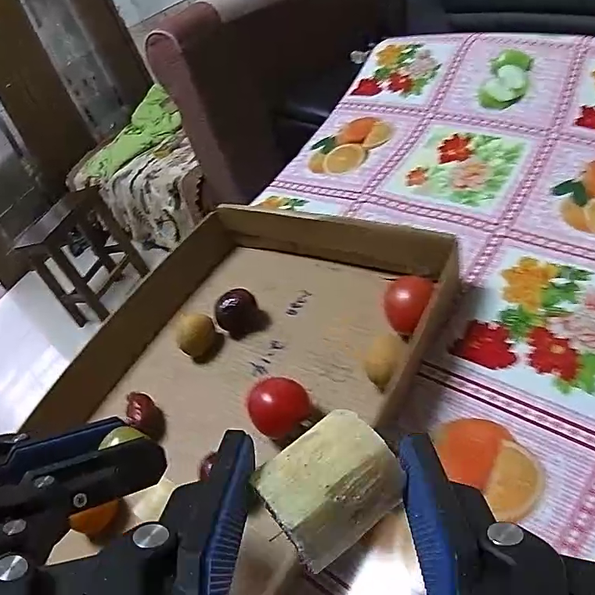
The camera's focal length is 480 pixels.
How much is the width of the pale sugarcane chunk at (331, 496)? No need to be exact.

0.03 metres

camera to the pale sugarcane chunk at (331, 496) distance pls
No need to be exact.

0.10 metres

